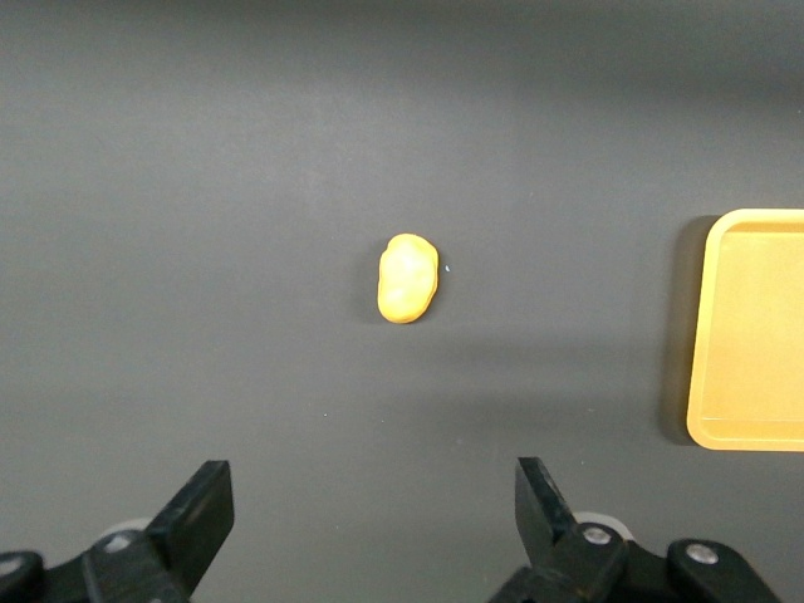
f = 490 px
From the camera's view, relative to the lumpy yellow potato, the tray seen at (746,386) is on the right.
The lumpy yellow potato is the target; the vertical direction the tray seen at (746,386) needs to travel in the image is up.
